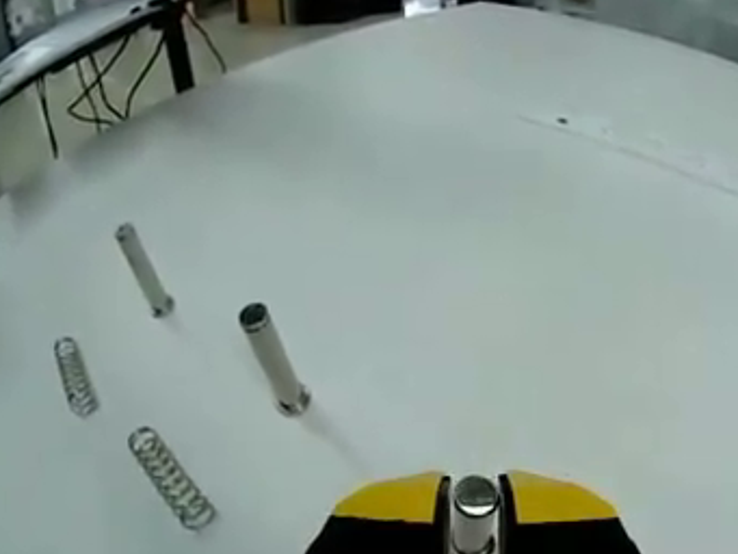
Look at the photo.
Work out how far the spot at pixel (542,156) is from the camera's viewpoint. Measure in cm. about 34.1 centimeters
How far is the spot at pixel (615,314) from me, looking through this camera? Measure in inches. about 8.3 inches
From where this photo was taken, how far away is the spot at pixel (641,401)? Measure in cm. about 17.1 centimeters
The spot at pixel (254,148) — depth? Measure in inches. about 16.0 inches
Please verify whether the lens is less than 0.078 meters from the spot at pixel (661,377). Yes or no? no
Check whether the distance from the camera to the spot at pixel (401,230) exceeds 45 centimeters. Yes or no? no
